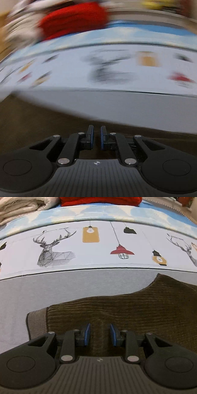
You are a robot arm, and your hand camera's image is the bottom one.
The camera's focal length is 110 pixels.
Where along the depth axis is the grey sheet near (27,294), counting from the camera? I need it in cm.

26.3

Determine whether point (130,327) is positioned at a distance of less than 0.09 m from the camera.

No

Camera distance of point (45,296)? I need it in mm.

261

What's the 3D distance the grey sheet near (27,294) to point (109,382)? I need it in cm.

29.9

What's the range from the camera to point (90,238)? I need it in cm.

37.6

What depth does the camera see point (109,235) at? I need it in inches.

15.5

